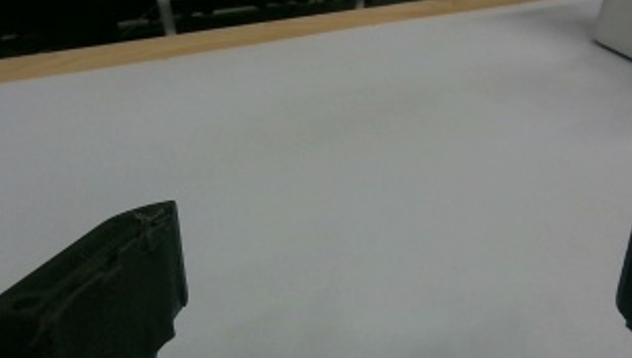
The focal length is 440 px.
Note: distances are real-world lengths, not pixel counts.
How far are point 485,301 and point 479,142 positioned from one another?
0.130 m

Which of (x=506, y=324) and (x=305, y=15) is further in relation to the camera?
(x=305, y=15)

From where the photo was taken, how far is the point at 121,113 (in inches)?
12.14

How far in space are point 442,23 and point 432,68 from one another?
0.357 feet

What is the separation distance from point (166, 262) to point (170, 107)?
0.824 ft

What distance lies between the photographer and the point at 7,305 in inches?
2.31

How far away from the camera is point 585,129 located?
11.87 inches

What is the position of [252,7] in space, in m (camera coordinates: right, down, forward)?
(-0.285, -0.788, 2.117)

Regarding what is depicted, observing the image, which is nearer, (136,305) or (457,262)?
(136,305)

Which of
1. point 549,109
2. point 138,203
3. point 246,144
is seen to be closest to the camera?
point 138,203

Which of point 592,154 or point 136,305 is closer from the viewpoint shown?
point 136,305

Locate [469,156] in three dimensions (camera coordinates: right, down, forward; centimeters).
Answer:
(9.8, -1.4, 27.6)

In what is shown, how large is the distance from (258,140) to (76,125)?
115mm

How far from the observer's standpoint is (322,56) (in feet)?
1.262

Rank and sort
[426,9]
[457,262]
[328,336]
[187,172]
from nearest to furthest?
[328,336]
[457,262]
[187,172]
[426,9]

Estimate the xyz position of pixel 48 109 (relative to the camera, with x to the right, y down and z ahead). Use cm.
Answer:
(-17.5, -4.5, 31.1)

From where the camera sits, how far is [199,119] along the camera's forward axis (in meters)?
0.304

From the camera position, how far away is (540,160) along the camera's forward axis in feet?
0.894

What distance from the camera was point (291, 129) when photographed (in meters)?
0.296

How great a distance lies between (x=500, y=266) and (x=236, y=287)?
124mm

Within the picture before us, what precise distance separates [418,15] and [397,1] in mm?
2030

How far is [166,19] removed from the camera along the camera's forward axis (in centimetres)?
159.8

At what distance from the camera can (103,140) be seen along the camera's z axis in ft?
0.932
